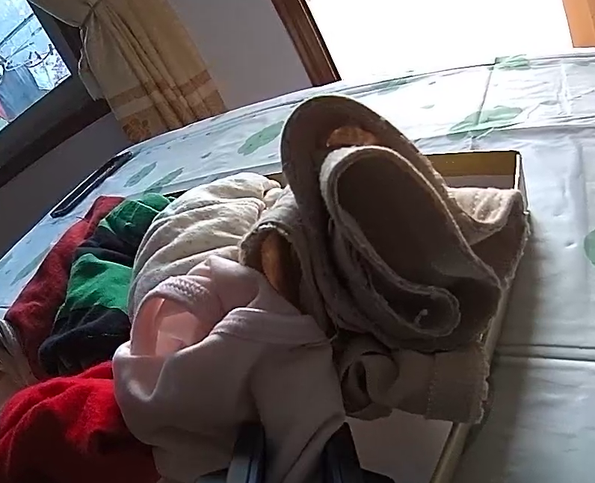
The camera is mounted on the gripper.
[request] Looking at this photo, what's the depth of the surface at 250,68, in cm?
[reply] 106.5 cm
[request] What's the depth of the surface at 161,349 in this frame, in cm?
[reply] 11.7 cm
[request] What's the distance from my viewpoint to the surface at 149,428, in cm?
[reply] 11.2 cm
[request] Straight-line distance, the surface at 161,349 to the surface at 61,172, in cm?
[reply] 127.6 cm
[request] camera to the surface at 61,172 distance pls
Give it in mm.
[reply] 1197 mm
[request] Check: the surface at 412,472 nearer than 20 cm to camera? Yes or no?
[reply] yes
